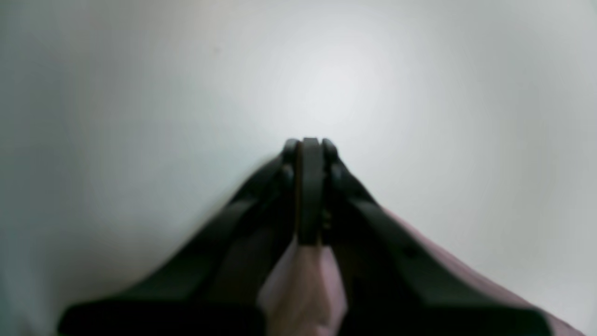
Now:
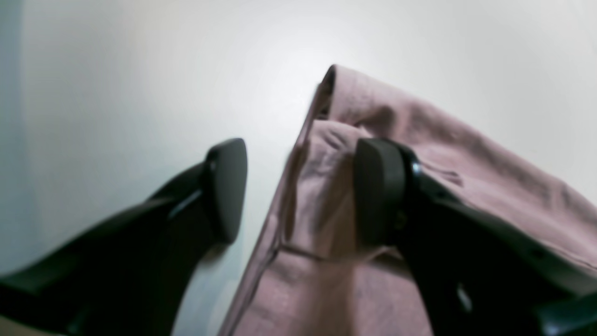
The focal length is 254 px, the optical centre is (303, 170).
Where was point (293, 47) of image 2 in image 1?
hidden
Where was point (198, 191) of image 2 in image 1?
on the gripper
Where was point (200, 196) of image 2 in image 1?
on the gripper
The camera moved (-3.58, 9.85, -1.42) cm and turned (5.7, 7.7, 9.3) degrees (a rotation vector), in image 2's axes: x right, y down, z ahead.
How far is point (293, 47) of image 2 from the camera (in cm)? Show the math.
Match in image 1: hidden, so can't triangulate
Depth by eye ≈ 14.9 cm
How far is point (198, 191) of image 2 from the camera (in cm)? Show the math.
Match in image 1: it moves with the camera, so can't triangulate
Depth by eye ≈ 7.8 cm
